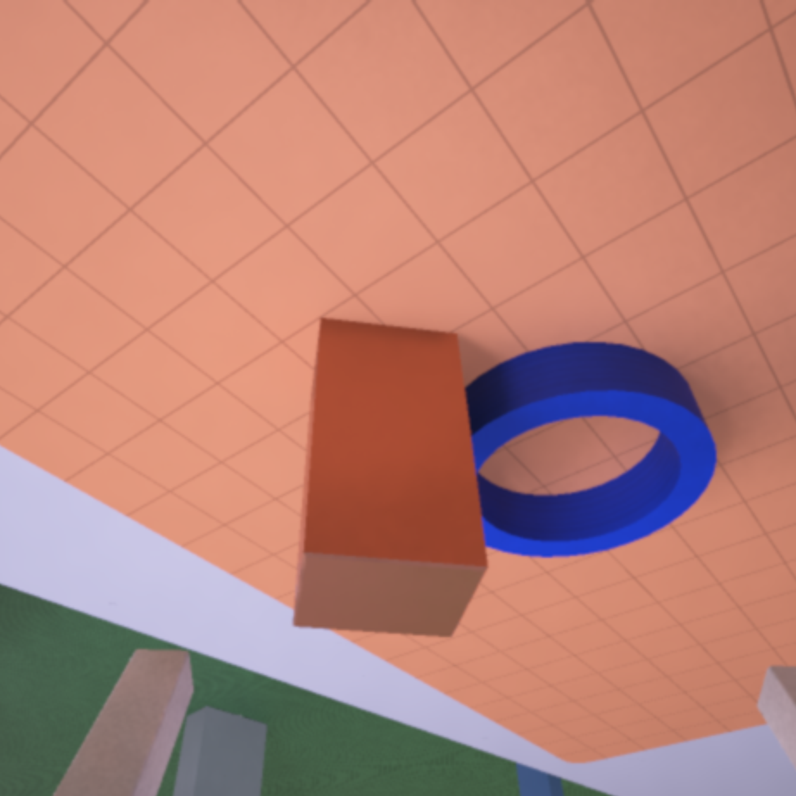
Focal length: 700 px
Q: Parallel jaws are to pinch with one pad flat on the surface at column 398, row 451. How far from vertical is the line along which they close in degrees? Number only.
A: 90
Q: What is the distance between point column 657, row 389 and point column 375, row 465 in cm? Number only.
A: 10.3
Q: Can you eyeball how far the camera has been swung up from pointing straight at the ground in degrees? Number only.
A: 45
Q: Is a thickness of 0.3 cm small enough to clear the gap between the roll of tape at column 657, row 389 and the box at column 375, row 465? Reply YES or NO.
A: YES.
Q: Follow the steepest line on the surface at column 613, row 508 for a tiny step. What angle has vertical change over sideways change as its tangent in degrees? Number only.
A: 90
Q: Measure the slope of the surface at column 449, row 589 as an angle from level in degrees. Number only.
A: 0
